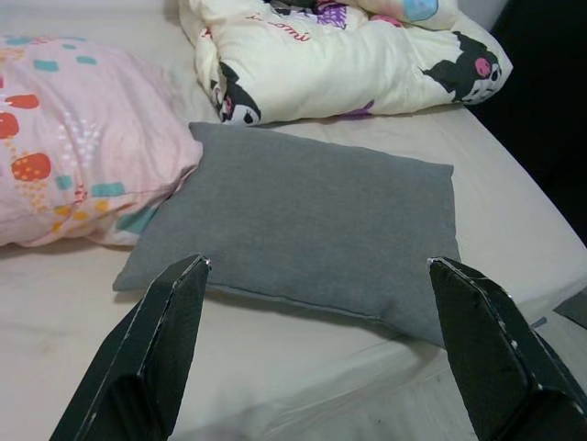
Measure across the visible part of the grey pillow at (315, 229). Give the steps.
Physical size ≈ 35.9 cm
Opposite edges: (163, 204), (457, 254)
Size in the image = √((457 - 163)² + (254 - 204)²) = 298 px
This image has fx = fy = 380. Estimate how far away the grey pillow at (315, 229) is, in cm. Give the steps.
Depth = focal length × physical size / size in the image = 380 × 35.9 / 298 = 45.8 cm
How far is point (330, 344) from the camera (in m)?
0.454
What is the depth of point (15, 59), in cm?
43.5
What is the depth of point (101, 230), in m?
0.439
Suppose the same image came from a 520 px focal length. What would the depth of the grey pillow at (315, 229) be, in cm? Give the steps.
Depth = focal length × physical size / size in the image = 520 × 35.9 / 298 = 62.6 cm
